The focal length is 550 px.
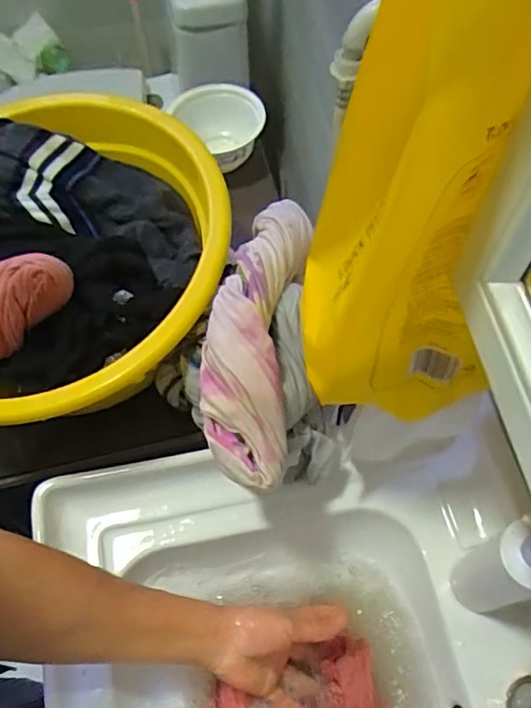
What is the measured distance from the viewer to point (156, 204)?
60.8cm

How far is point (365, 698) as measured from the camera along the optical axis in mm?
490

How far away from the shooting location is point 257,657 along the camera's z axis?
0.452 m

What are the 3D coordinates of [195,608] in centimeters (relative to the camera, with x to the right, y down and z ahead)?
(-5.9, 21.8, 43.8)

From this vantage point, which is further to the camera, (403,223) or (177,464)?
(177,464)

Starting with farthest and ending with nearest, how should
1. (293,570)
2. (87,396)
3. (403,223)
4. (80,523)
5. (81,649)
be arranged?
(293,570) > (80,523) > (87,396) > (81,649) > (403,223)

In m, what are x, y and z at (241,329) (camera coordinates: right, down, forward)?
(-0.019, -0.014, 0.455)

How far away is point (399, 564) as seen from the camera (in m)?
0.551

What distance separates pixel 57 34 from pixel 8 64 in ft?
0.537

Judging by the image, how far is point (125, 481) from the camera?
53.4 cm

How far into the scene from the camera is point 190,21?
1.195m

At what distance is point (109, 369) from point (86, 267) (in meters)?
0.118

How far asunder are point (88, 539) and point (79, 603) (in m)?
0.144

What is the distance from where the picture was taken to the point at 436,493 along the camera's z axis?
0.563 meters

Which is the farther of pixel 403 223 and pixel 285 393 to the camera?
pixel 285 393

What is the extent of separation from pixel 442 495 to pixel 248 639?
0.834 feet

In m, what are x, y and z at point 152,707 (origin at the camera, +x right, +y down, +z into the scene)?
(-0.110, 0.343, 0.481)

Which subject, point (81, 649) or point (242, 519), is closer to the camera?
point (81, 649)

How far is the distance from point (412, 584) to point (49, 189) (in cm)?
54.9

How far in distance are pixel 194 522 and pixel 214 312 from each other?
0.712 ft

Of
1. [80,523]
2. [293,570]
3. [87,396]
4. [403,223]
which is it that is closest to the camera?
[403,223]

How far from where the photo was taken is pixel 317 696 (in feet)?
1.621

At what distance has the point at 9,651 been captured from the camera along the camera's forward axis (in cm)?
35.7
